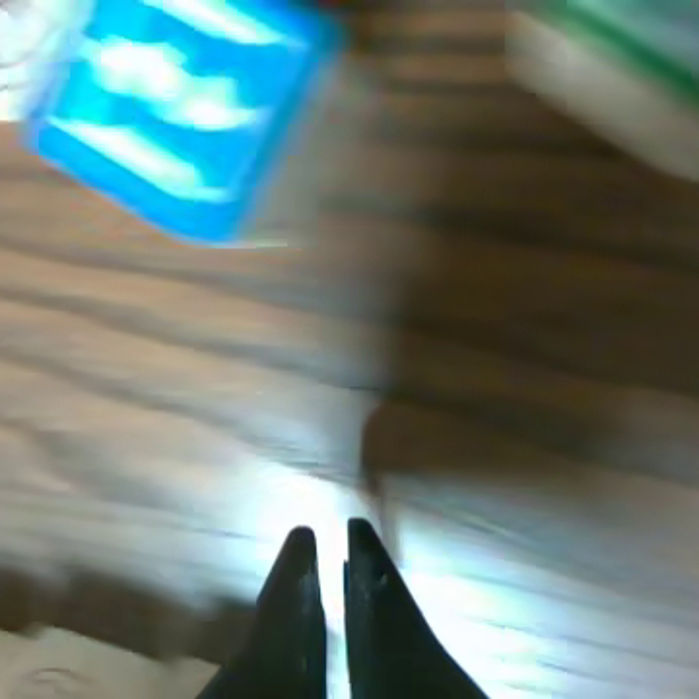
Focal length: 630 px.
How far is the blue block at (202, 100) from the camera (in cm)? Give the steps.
Physical size ≈ 3.0 cm
Endpoints: (80, 34), (287, 146)
Apparent size = √((287 − 80)² + (146 − 34)²) = 235 px
Depth = focal length × physical size / apparent size = 630 × 3.0 / 235 = 8.0 cm
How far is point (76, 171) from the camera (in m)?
0.081
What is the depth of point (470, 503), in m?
0.107
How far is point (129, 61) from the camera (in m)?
0.078
